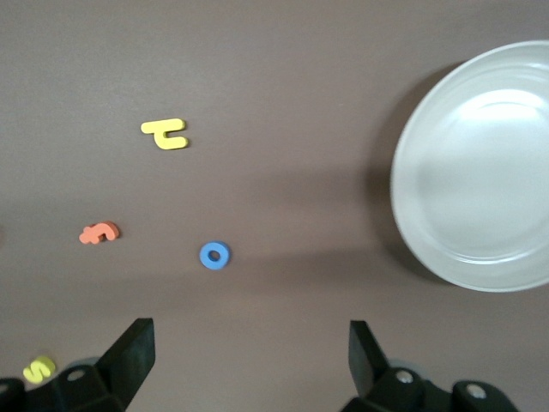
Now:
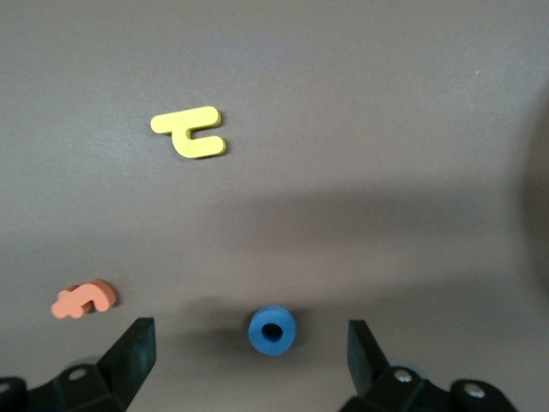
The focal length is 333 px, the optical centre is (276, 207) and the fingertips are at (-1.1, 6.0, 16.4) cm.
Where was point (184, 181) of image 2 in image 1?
[162, 163]
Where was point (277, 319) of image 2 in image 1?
[218, 248]
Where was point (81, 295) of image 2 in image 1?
[97, 230]
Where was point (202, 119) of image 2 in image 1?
[173, 126]
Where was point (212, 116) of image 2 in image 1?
[179, 124]
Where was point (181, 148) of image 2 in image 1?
[160, 143]
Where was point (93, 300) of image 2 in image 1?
[105, 233]
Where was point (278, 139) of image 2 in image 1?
[221, 139]
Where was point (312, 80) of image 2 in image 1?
[244, 102]
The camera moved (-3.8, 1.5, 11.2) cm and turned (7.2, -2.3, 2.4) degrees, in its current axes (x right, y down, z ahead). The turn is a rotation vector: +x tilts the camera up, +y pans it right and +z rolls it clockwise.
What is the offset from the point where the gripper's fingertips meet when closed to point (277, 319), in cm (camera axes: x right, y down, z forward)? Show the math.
Match in image 1: (218, 248)
Lens distortion: small
Without the rotation = (218, 248) rotated by (-7.2, 2.3, -2.4) degrees = (233, 293)
Shift in x = 233 − 277 = -44 px
Pixels from centre = 233 − 276 = -43 px
Depth = (focal length × move right − pixels from centre × move ahead) ÷ shift = (333 × (-3.8) − (-43) × 11.2) ÷ (-44) = (-1265.4 − (-481.6)) ÷ (-44) = -783.8 ÷ (-44) = 17.8 cm
Right of the camera = (x − centre x) × depth ÷ focal length = (277 − 276) × 17.8 ÷ 333 = 0.1 cm
Down from the camera = (y − centre y) × depth ÷ focal length = (319 − 207) × 17.8 ÷ 333 = 6.0 cm
Offset = (right, down, depth) − fingertips = (0.1, 6.0, 17.8) − (-1.1, 6.0, 16.4) = (1.2, 0.0, 1.4) cm
Would closing now pinch that exact spot? maybe
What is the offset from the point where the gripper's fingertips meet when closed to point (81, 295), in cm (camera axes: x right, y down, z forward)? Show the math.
Match in image 1: (97, 230)
Lens distortion: small
Without the rotation = (97, 230) rotated by (-7.2, 2.3, -2.4) degrees = (113, 279)
Shift in x = 113 − 81 = 32 px
Pixels from centre = 113 − 276 = -163 px
Depth = (focal length × move right − pixels from centre × move ahead) ÷ shift = (333 × (-3.8) − (-163) × 11.2) ÷ 32 = (-1265.4 − (-1825.6)) ÷ 32 = 560.2 ÷ 32 = 17.5 cm
Right of the camera ≈ -10.4 cm
Down from the camera ≈ 4.7 cm
Offset = (right, down, depth) − fingertips = (-10.4, 4.7, 17.5) − (-1.1, 6.0, 16.4) = (-9.3, -1.3, 1.1) cm
Would closing now pinch that exact spot? no
